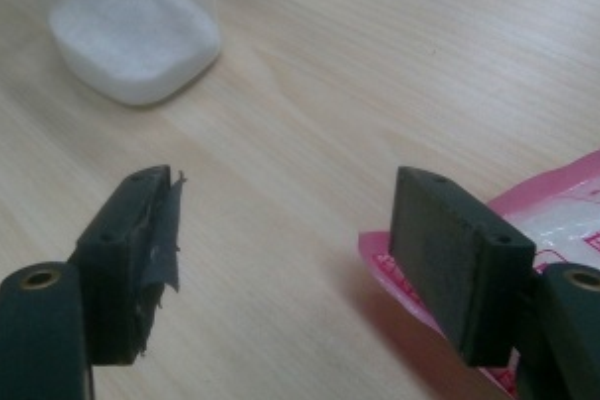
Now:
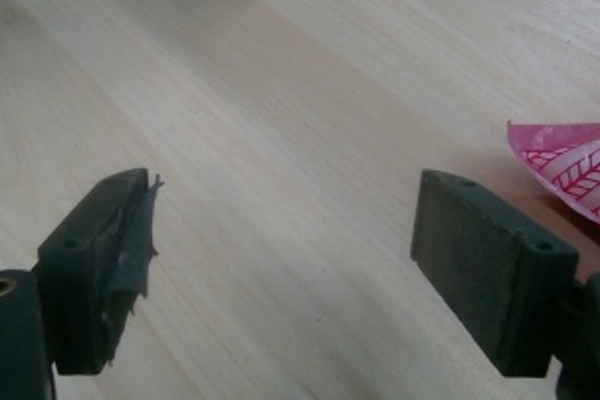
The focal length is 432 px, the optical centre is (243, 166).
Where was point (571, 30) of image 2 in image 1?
[426, 134]
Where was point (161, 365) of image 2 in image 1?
out of view
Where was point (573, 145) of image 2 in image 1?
hidden
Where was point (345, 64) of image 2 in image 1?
[234, 175]
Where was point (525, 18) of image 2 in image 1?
[389, 124]
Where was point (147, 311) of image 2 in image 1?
out of view
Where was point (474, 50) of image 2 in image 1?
[346, 156]
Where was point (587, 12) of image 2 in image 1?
[438, 117]
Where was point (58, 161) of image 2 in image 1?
out of view
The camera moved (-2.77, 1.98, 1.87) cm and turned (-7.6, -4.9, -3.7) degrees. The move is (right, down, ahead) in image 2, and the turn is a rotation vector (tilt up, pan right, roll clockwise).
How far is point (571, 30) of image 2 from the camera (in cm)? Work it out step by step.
Same point in image 1: (426, 134)
Lens distortion: small
Corrected for the turn = (426, 134) rotated by (7.6, 4.9, 3.7) degrees = (479, 87)
Disparity in x = 479 - 571 = -92 px
Pixels from centre = 479 - 243 = 236 px
Depth = (focal length · move right - pixels from centre · move ahead) / disparity = (432 · (-2.77) - 236 · 1.87) / (-92) = (-1196.64 - 441.32) / (-92) = -1637.96 / (-92) = 17.8 cm
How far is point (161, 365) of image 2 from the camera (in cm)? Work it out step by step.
Same point in image 1: out of view, so can't triangulate
Depth ≈ 12.1 cm
